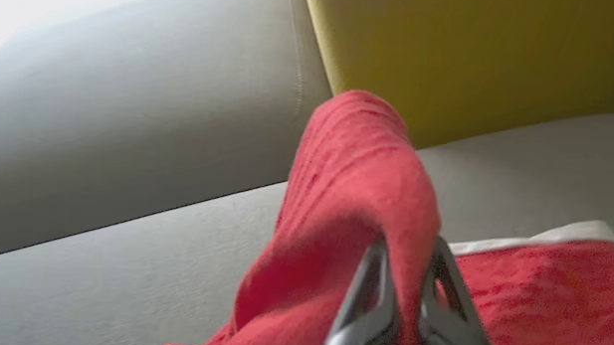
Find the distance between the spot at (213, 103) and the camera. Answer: 580 mm
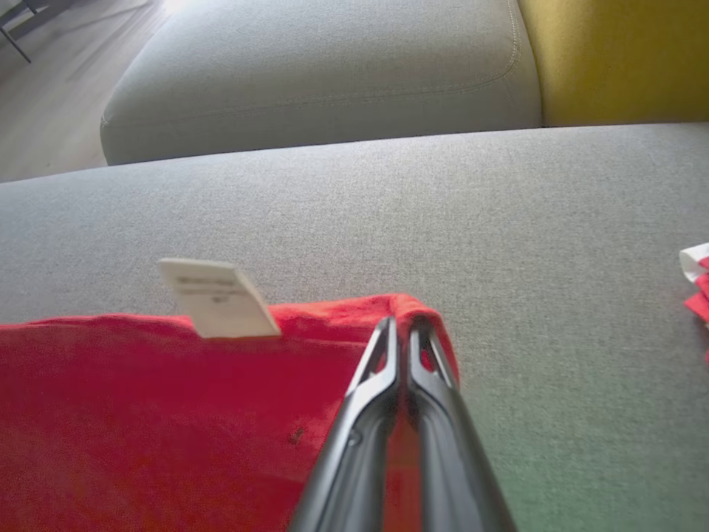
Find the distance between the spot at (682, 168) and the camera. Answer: 206 mm
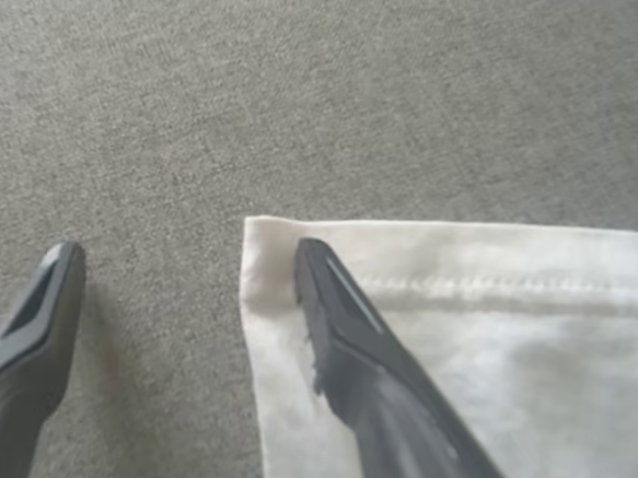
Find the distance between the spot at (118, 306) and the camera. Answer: 106 mm
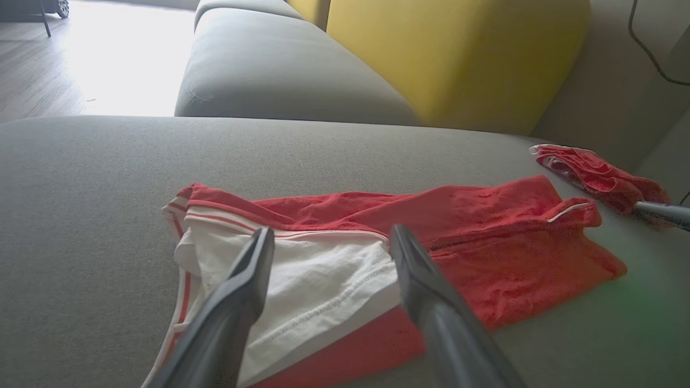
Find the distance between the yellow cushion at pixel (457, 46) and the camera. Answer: 669 mm
